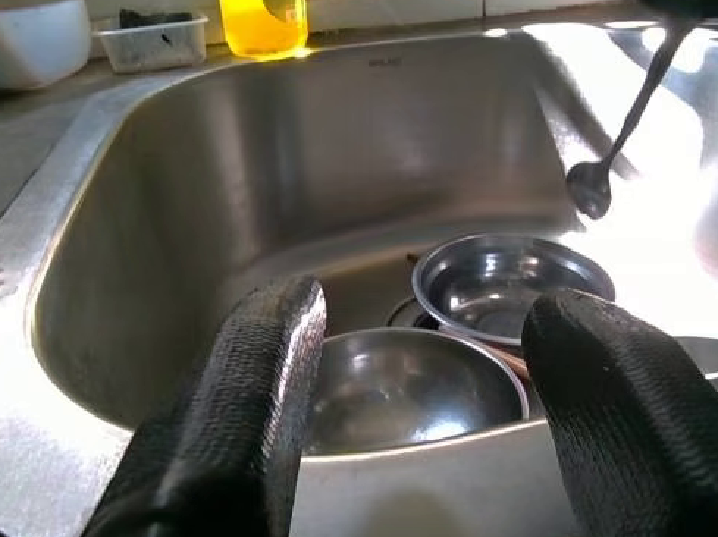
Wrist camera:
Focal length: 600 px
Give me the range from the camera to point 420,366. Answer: 0.372 meters
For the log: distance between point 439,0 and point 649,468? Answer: 0.585 meters
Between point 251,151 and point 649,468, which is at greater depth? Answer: point 251,151
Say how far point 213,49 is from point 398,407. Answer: 0.355 meters
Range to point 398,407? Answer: 0.353 meters
